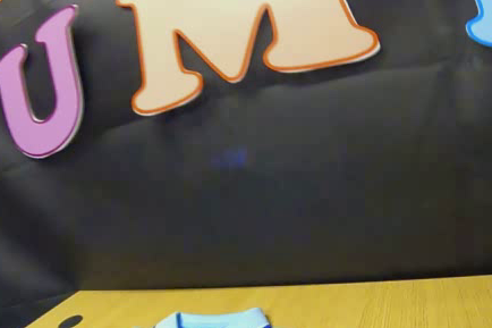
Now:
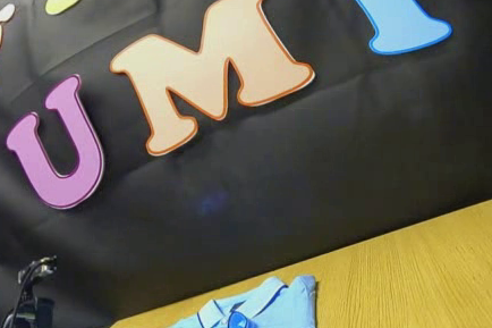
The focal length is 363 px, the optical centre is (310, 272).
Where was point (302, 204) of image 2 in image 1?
[315, 217]
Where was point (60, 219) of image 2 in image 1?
[31, 169]
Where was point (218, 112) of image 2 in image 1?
[233, 72]
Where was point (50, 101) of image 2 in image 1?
[41, 32]
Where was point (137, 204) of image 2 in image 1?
[115, 169]
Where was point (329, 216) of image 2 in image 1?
[346, 239]
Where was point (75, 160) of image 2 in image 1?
[53, 104]
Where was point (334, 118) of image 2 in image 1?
[392, 112]
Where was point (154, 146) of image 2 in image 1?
[143, 103]
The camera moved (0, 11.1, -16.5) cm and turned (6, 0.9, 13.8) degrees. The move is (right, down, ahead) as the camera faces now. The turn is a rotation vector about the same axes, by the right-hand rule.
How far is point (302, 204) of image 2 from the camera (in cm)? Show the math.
In image 1: (315, 217)
Lens distortion: too large to triangulate
Estimated depth ≈ 67.2 cm
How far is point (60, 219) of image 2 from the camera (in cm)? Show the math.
In image 1: (31, 169)
Lens distortion: too large to triangulate
Estimated depth ≈ 68.3 cm
